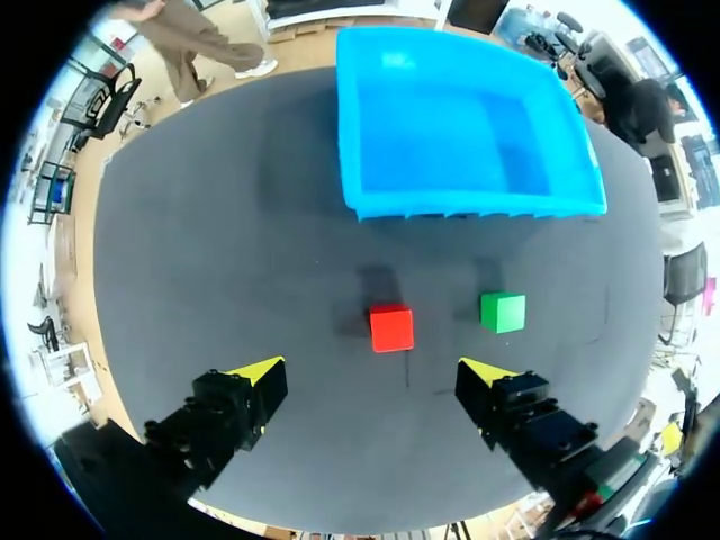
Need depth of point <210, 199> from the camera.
About 18.4 centimetres from the camera.
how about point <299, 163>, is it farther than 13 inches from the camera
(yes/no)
no
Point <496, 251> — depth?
Estimated at 19.1 centimetres.
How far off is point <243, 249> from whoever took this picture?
Close to 18.6 centimetres.
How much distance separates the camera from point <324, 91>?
Point <324, 91> sits about 18.3 centimetres away.
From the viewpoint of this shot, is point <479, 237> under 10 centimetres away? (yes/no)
no
